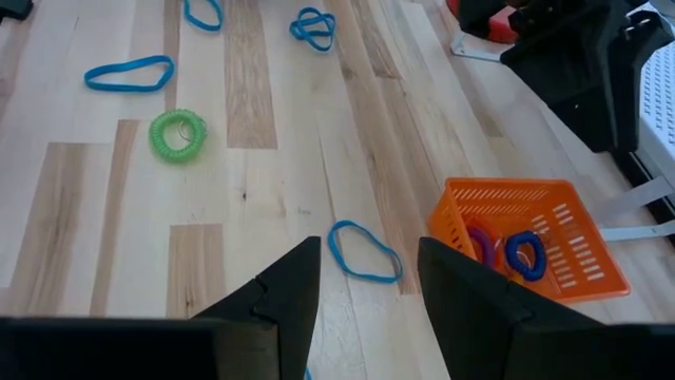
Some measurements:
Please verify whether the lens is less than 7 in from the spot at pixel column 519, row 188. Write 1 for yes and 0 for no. 0
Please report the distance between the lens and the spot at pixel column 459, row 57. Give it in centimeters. 50.8 cm.
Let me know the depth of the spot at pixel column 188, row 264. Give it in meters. 0.248 m.
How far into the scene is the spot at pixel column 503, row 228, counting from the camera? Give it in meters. 0.354 m.
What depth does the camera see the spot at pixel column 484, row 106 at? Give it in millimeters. 465 mm.
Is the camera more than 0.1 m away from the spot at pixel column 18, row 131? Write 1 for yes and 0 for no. 1
